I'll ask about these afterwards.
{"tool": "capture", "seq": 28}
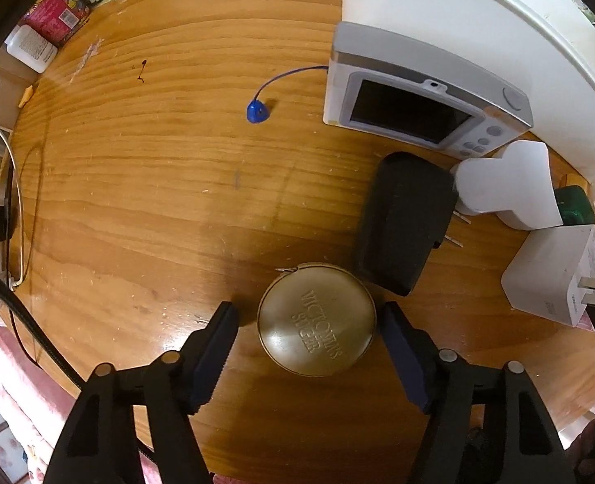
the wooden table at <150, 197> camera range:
4.9 in
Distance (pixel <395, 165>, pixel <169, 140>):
4.8 in
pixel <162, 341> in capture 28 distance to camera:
4.9 in
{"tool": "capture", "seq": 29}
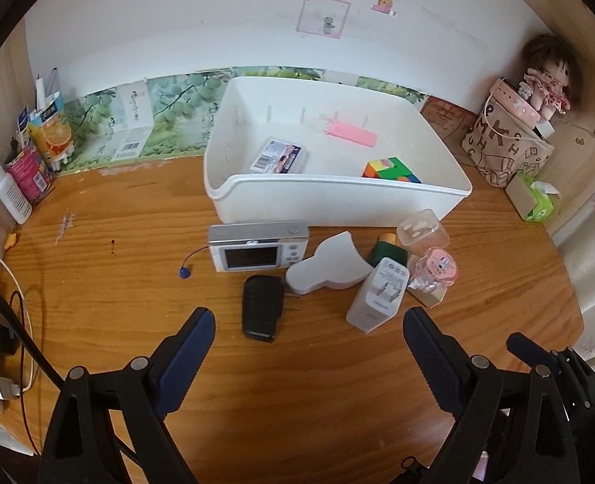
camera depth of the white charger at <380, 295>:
7.8 in
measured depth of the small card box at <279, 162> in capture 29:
11.8 in
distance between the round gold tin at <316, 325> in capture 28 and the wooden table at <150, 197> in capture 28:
4.4 in
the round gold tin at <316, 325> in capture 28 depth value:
4.0 in
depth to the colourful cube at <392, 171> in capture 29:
11.4 in
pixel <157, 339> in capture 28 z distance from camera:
4.9 in
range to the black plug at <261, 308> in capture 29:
8.3 in
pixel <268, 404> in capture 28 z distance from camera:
4.8 in
